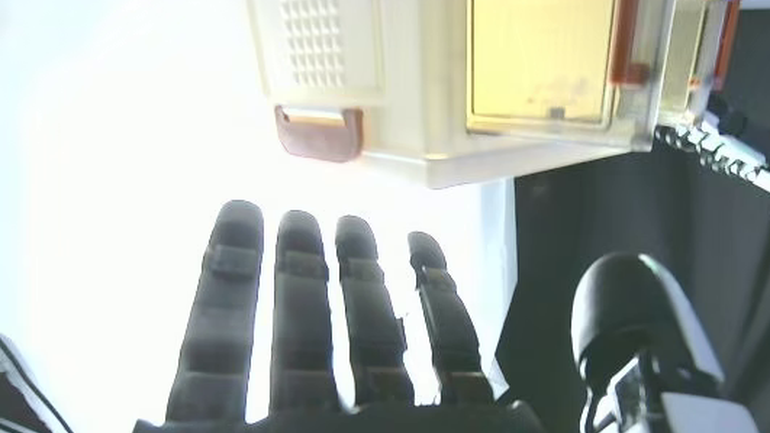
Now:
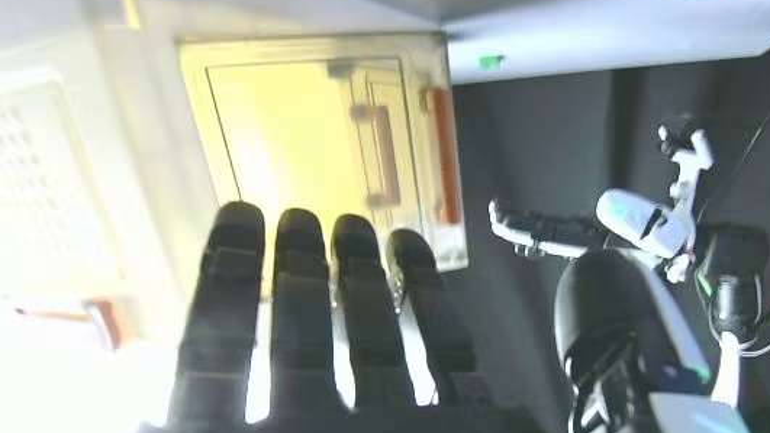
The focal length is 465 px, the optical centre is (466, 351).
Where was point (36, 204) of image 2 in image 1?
[327, 22]
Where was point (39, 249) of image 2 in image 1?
[318, 61]
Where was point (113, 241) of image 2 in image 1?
[382, 55]
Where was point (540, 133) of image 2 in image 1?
[728, 77]
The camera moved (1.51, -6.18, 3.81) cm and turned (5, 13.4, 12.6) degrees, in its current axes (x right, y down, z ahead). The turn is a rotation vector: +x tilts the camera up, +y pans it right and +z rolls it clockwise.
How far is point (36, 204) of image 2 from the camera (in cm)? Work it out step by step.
Same point in image 1: (327, 22)
Lens distortion: too large to triangulate
Depth by eye ≈ 16.5 cm
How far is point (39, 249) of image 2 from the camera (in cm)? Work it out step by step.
Same point in image 1: (318, 61)
Lens distortion: too large to triangulate
Depth by eye ≈ 17.5 cm
